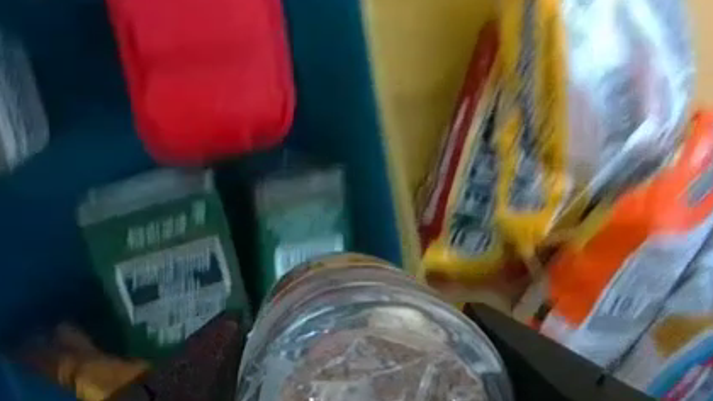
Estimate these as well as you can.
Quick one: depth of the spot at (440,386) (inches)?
2.8 inches
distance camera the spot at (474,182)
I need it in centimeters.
25.7 centimeters
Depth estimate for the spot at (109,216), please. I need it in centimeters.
21.0 centimeters
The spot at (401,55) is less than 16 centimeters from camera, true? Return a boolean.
False
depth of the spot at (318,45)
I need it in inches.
8.1 inches
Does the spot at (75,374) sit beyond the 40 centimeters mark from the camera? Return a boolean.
False
